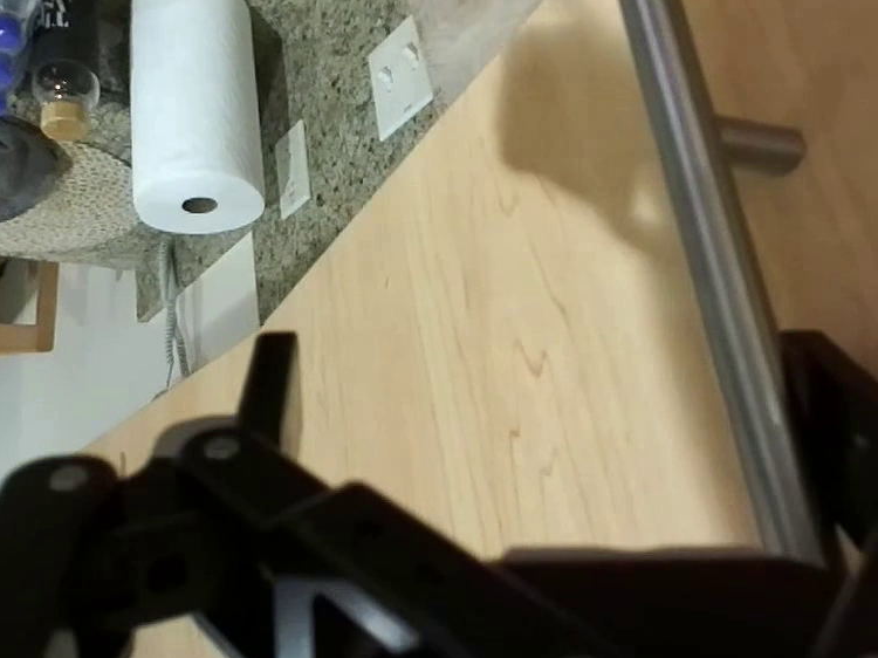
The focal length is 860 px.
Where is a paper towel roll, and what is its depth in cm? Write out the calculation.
Pixel: (198, 141)
Edge pixels: (132, 105), (256, 100)
Size in pixels = sqrt((256 - 132)**2 + (105 - 100)**2) = 124 px
Physical size ~ 14.6 cm
Depth = focal length * physical size / size in pixels = 860 * 14.6 / 124 = 101.3 cm
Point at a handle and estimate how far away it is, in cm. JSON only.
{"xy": [754, 395], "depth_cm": 14.0}
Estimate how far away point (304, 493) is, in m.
0.101
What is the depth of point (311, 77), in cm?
111.8
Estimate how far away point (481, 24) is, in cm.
78.0
